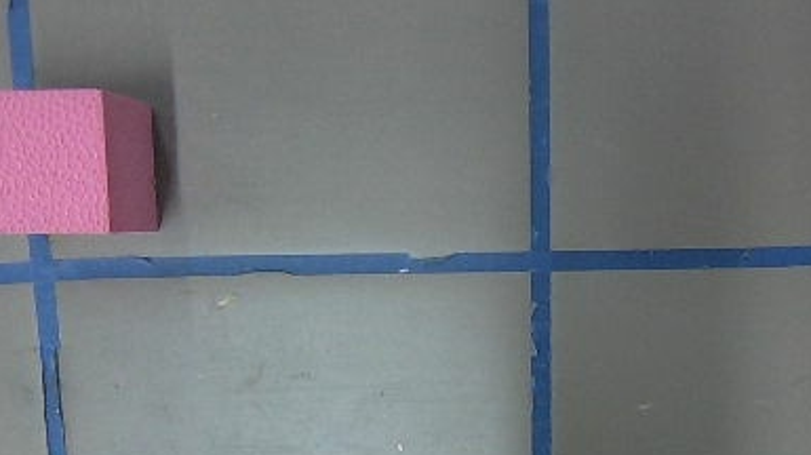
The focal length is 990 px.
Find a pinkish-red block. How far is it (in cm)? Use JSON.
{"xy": [57, 163], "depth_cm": 40.8}
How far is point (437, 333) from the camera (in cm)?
48.4
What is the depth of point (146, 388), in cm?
48.4
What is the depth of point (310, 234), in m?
0.474
